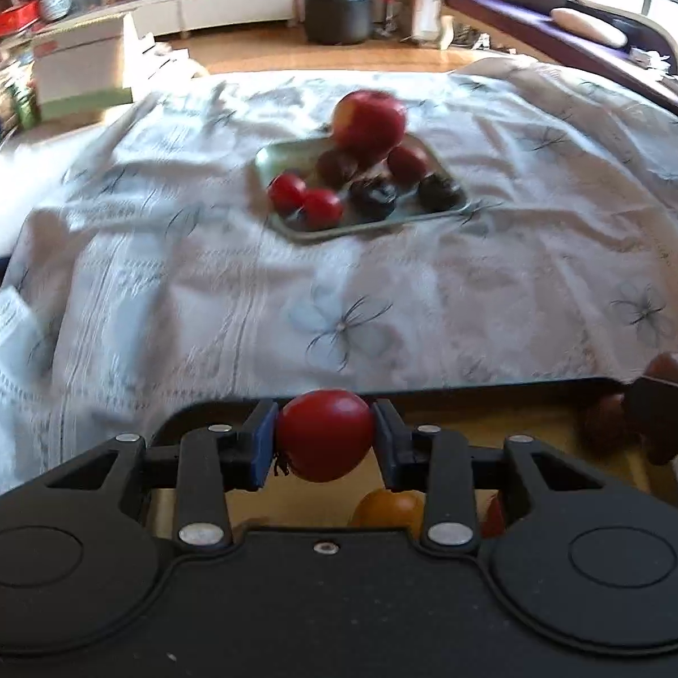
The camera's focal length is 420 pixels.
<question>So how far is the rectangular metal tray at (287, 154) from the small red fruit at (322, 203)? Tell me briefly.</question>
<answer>Around 11.1 centimeters.</answer>
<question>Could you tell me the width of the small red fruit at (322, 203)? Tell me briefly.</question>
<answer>Best guess: 3.3 centimeters.</answer>
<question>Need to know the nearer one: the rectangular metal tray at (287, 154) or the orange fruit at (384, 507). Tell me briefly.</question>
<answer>Closer: the orange fruit</answer>
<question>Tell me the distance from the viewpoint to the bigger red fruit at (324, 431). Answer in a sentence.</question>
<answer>Its depth is about 13.0 centimeters.</answer>
